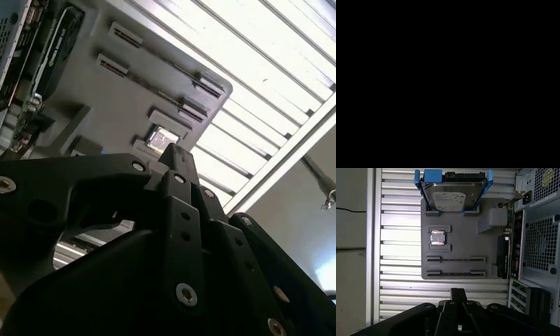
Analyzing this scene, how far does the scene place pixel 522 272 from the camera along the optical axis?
31.1 centimetres

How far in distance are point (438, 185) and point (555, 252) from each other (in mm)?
208

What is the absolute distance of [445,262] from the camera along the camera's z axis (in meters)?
0.367

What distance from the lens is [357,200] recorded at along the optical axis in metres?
1.155

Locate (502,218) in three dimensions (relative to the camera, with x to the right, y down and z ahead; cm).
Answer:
(8.6, -5.3, 23.0)

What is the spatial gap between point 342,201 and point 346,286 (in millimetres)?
688

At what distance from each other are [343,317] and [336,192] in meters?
1.026

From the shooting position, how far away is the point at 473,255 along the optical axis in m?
0.367

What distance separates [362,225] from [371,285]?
0.982 metres

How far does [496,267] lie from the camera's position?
337 mm

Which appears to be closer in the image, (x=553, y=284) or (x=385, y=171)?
(x=553, y=284)

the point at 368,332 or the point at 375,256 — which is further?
the point at 375,256

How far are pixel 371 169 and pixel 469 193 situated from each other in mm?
277

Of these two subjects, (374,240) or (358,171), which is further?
(358,171)

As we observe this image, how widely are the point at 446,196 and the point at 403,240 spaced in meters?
0.174

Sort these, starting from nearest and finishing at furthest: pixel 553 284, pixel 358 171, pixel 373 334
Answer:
pixel 373 334, pixel 553 284, pixel 358 171

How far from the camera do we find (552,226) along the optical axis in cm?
23.1

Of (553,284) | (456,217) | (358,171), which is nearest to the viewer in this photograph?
(553,284)

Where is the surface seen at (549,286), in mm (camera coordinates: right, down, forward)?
(162, 54, 228)

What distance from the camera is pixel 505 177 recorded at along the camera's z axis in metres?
0.370

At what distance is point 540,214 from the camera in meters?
0.264

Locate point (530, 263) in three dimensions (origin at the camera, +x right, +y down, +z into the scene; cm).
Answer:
(16.3, 2.2, 28.3)

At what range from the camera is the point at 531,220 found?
0.945 ft
